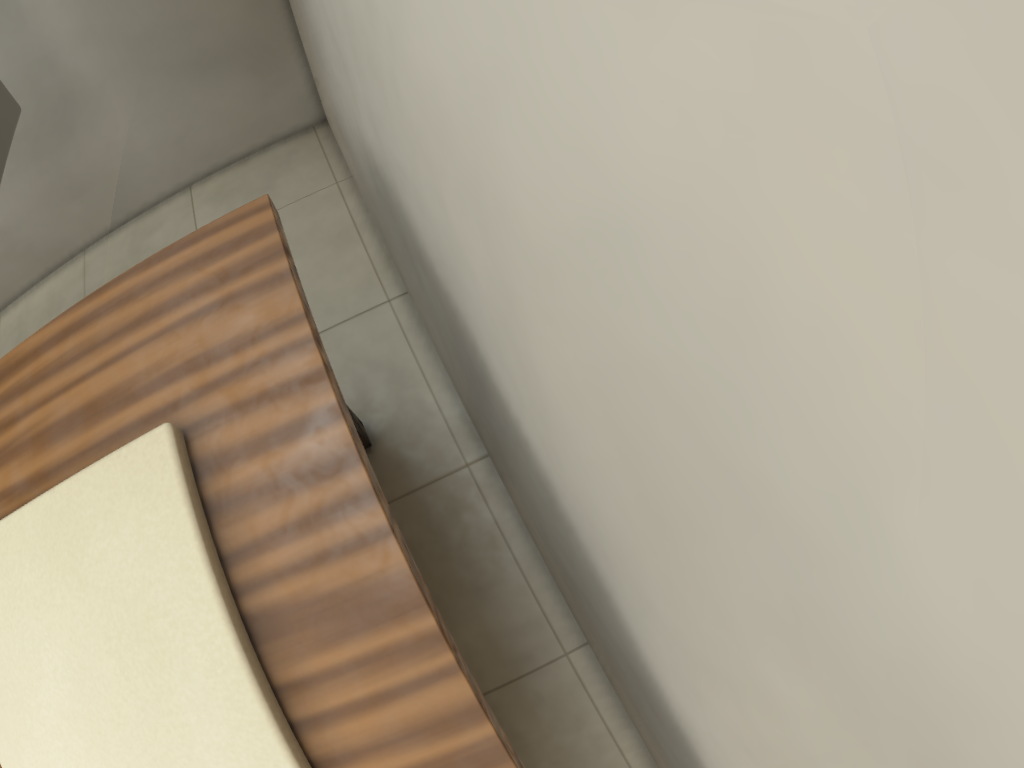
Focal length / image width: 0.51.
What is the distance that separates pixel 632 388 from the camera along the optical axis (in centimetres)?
21.8

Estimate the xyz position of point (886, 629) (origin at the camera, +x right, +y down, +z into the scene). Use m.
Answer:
(0.103, 0.068, 0.108)

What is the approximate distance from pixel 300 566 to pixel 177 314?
307 millimetres

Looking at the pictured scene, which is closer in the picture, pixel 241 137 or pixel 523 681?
pixel 523 681

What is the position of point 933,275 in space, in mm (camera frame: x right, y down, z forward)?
(70, -18, 67)

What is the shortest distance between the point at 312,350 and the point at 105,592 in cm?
31.5

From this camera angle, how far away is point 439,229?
0.476 metres

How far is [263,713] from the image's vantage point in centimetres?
33.3

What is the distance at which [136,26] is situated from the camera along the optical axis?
2.817ft

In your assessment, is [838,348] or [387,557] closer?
[838,348]

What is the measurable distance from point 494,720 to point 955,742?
37.8 centimetres

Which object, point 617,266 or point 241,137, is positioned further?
point 241,137

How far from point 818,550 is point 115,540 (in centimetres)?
52.7

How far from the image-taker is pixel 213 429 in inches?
17.57

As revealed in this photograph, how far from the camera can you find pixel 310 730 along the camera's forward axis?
0.354 meters

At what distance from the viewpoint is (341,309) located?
4.050 ft

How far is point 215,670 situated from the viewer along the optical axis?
1.122ft

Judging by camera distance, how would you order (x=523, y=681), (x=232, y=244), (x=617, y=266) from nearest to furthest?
(x=617, y=266) → (x=232, y=244) → (x=523, y=681)

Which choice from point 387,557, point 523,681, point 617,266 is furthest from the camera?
point 523,681

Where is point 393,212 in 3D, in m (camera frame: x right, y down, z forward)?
(-0.187, -0.270, 0.785)

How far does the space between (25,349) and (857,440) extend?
0.804 metres

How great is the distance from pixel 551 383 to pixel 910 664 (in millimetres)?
268

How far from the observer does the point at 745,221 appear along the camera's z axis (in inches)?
4.26
